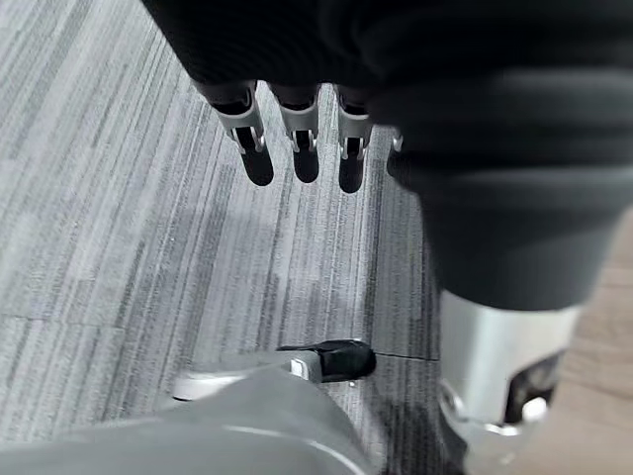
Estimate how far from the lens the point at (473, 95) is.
Roughly 49 millimeters.
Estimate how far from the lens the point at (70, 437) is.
Roughly 171 millimeters.
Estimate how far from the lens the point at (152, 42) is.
Roughly 695 millimeters.
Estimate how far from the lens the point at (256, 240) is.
Roughly 593 millimeters.
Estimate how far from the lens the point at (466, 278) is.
Roughly 71 millimeters.
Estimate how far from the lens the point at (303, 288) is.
Roughly 578 millimeters.
